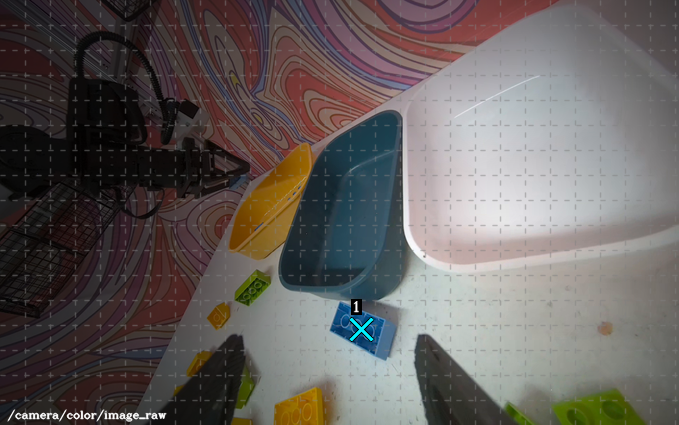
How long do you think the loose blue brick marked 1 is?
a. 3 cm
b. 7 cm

b. 7 cm

